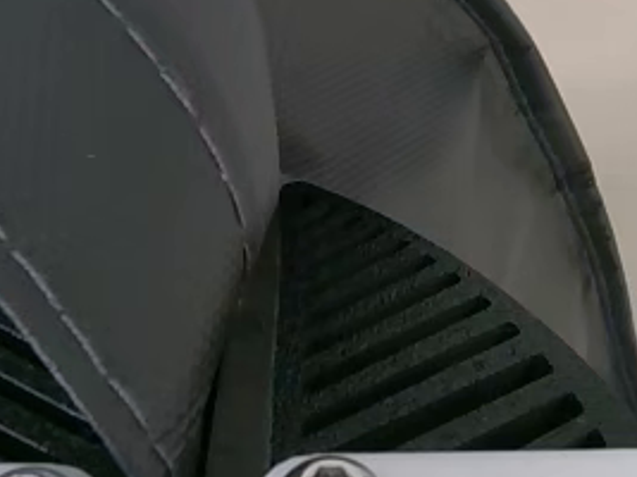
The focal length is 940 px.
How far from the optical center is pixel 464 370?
0.286 feet

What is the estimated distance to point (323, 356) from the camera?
91 millimetres

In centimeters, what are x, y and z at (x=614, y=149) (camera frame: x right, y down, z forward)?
(13.1, -4.0, 41.6)

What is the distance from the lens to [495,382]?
0.283 ft

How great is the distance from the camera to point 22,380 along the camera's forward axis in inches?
3.26

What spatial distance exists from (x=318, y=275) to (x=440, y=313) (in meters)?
0.016

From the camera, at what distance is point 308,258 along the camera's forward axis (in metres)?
0.107

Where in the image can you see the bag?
[15, 25]

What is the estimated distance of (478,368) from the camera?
0.087 m

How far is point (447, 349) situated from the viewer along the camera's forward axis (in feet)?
0.293

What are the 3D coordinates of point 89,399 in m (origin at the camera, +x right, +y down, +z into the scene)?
(-0.019, 0.013, 0.080)

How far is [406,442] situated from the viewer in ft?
0.268
